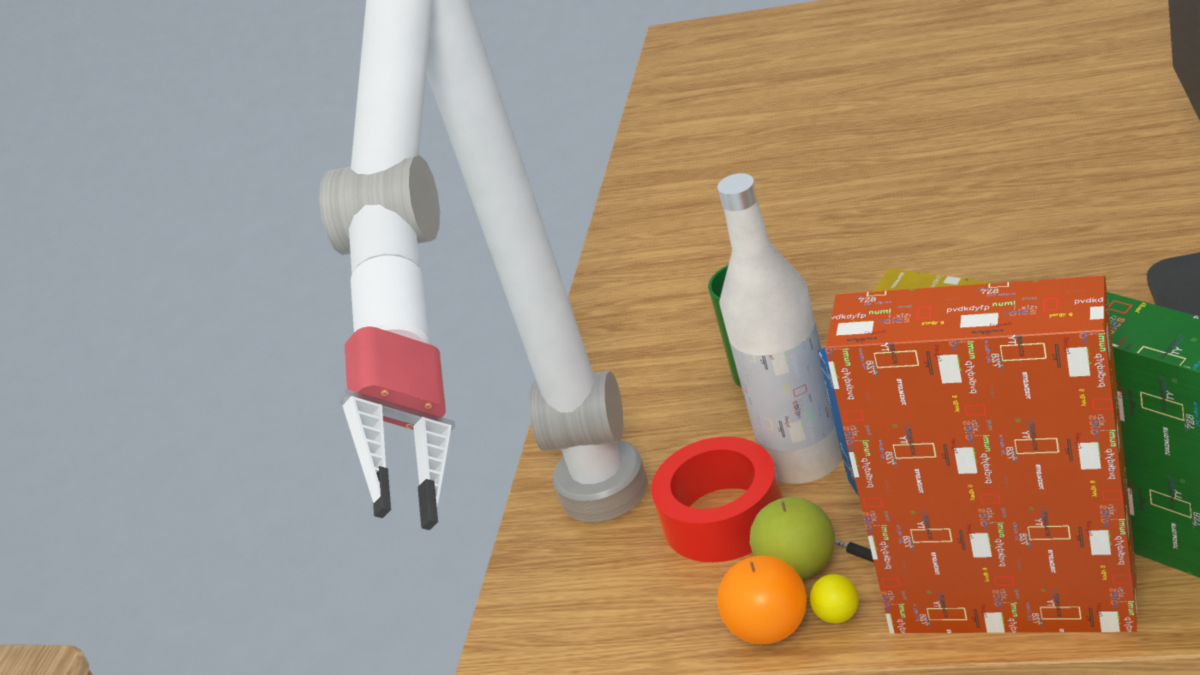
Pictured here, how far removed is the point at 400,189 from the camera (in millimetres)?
1263

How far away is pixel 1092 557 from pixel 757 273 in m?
0.355

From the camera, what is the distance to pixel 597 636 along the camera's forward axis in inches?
58.70

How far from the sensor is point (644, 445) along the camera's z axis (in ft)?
5.495

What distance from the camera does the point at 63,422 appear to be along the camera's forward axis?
12.012 feet

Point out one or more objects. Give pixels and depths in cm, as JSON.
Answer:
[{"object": "box", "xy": [988, 455], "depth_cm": 126.8}]

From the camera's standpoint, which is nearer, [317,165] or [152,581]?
[152,581]

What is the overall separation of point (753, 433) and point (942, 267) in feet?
0.947

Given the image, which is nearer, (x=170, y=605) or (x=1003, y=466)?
(x=1003, y=466)

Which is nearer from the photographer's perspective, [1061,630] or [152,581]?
[1061,630]

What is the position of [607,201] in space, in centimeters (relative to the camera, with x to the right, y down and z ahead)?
(0.8, -15.8, 204.1)

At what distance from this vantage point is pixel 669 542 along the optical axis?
61.14 inches

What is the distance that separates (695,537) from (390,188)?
17.36 inches

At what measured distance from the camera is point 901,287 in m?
1.744

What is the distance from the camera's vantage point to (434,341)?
355.0 cm

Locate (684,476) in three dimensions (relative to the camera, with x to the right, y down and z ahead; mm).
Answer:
(76, 125, 1573)

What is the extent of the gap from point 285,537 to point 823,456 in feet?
5.910

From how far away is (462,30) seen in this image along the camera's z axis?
4.359 feet
